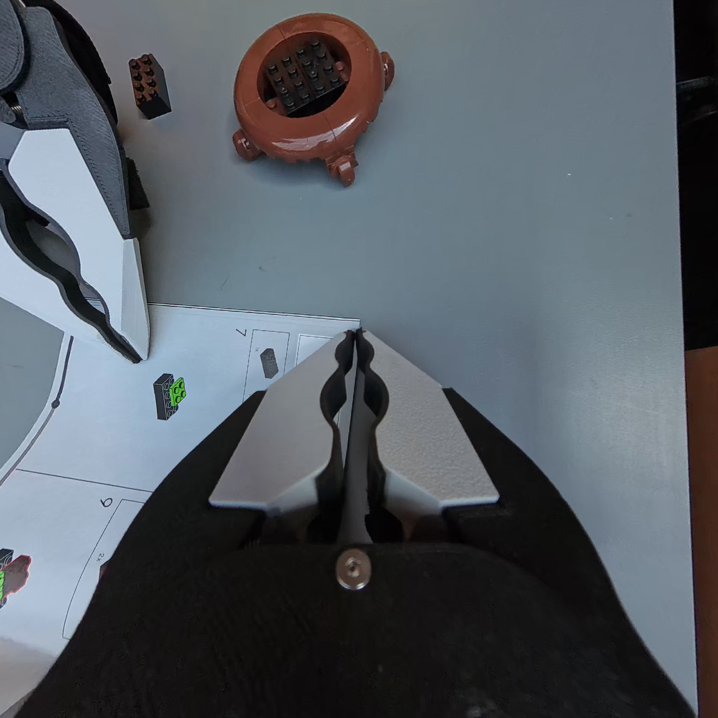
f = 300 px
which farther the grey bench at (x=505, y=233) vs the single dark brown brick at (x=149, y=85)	the single dark brown brick
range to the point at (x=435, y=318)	15.4 centimetres
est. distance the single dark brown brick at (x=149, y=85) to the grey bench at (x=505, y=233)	22.6 centimetres
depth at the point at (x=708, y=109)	15.4 centimetres
